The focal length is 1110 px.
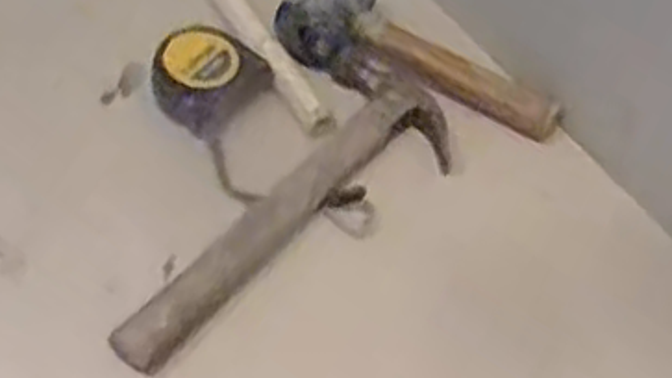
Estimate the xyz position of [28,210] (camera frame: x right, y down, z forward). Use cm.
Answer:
(-21.3, 1.5, 79.2)

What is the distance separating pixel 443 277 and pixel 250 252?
13.6 cm

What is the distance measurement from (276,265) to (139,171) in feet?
0.416

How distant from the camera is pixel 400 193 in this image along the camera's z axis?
2.709ft

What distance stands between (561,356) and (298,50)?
0.313 metres

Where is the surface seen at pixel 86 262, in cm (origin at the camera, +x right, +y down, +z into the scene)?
(-16.8, 4.9, 76.9)

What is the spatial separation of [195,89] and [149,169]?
0.071 meters

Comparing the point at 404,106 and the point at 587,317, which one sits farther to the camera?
the point at 404,106

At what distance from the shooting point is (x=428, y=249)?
0.801 meters

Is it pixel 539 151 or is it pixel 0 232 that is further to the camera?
pixel 539 151

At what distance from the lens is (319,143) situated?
85.0cm

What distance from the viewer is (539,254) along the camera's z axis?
0.806m

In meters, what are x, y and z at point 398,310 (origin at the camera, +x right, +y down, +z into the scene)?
(0.043, 0.083, 0.763)

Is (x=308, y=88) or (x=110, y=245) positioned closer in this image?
(x=110, y=245)

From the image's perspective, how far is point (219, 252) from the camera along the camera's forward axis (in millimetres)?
761

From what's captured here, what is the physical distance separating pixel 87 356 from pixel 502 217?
0.311 m

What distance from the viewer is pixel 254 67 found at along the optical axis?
33.71 inches

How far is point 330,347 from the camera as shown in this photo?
73.7 centimetres

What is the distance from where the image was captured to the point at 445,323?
761mm

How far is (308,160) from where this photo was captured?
2.703 ft

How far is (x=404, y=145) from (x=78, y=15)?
0.287 metres
